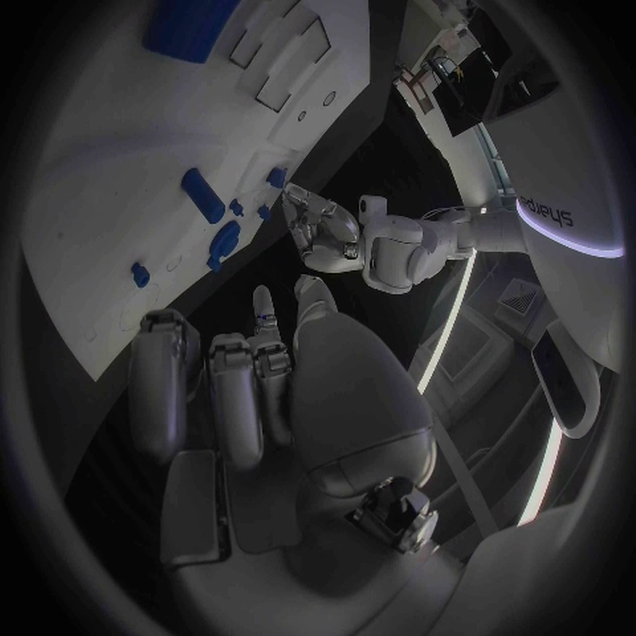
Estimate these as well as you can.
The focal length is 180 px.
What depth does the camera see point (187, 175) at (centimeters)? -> 9.8
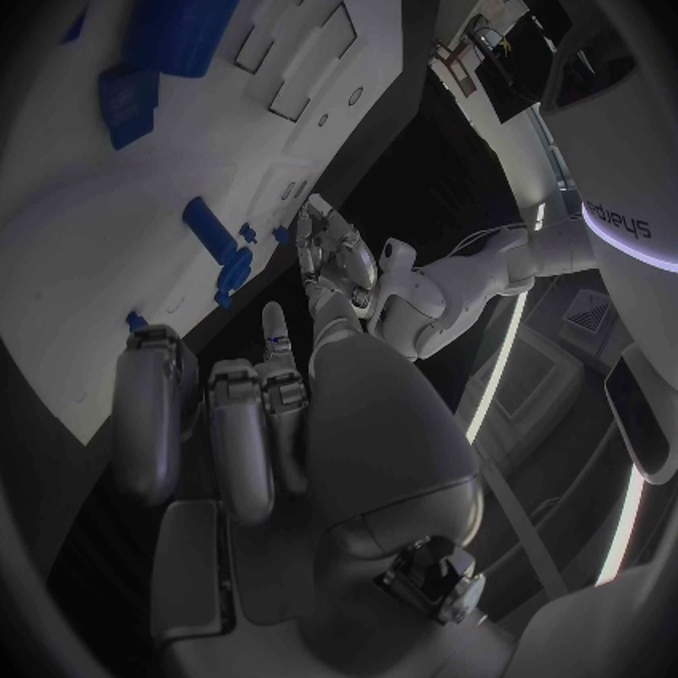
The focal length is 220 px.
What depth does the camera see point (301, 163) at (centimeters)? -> 22.3
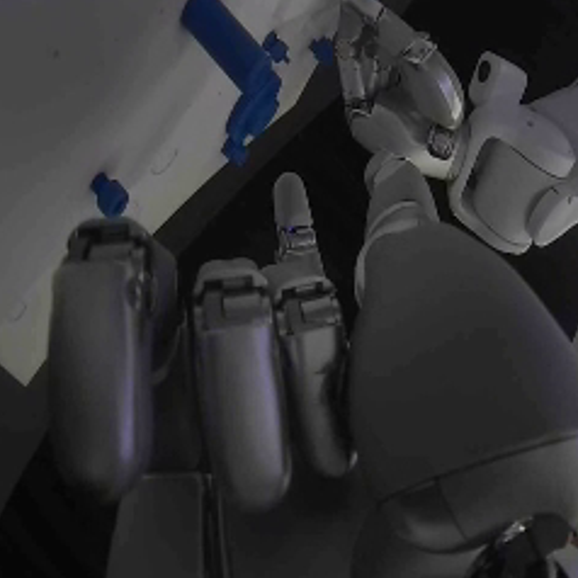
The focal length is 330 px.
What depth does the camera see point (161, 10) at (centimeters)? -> 10.0
